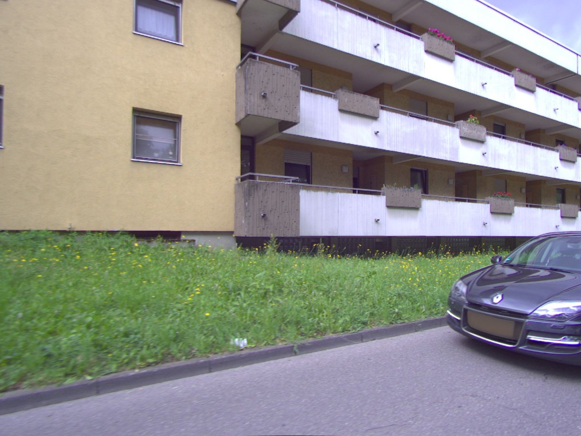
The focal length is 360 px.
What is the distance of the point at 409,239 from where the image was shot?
14678mm

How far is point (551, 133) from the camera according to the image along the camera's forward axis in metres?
20.3

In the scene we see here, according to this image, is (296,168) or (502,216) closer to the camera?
(296,168)

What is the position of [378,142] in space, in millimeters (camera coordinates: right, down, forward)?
(2866, -2344, 11630)

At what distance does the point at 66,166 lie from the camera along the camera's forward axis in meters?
7.24

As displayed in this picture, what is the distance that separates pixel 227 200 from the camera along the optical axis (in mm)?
8921

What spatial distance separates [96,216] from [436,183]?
12971 mm

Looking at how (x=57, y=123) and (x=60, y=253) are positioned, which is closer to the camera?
(x=60, y=253)

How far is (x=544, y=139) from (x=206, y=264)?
21.3m

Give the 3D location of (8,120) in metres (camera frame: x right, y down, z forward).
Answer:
(-5.31, -1.76, 6.81)

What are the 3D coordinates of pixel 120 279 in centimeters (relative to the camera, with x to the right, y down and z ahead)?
(-254, 88, 535)

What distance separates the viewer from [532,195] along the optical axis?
1965 cm

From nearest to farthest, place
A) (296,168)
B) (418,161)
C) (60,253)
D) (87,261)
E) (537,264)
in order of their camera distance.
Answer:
(537,264) → (87,261) → (60,253) → (296,168) → (418,161)

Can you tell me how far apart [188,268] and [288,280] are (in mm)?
1745

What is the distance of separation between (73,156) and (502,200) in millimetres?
15321

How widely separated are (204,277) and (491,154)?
44.9ft

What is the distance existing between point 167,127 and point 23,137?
110 inches

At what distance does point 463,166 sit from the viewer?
53.9 feet

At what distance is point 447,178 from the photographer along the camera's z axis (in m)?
15.5

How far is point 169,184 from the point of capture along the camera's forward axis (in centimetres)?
821

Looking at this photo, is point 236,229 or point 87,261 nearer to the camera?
point 87,261

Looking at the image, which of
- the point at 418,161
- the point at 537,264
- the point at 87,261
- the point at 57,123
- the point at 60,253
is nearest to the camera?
the point at 537,264

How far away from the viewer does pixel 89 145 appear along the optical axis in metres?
7.43
